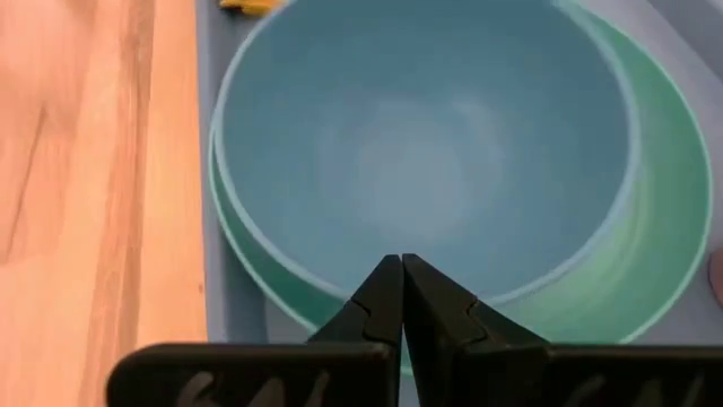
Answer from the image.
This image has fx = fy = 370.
**Question:** the point at column 12, row 208 further than 9 centimetres from cam
Yes or no?
**Answer:** Yes.

**Question:** I want to know how far the point at column 517, row 172 is from the camera.
**Answer:** About 16.8 centimetres.

**Question:** I'd like the distance from the camera to the point at column 293, row 129.
**Answer:** About 16.5 centimetres.

**Question:** The point at column 216, row 31 and the point at column 420, row 107: which is further from the camera?
**Answer:** The point at column 216, row 31.

**Question:** What's the 3D distance the point at column 420, row 107 to the point at column 59, row 327?
**Answer:** About 21.3 centimetres.

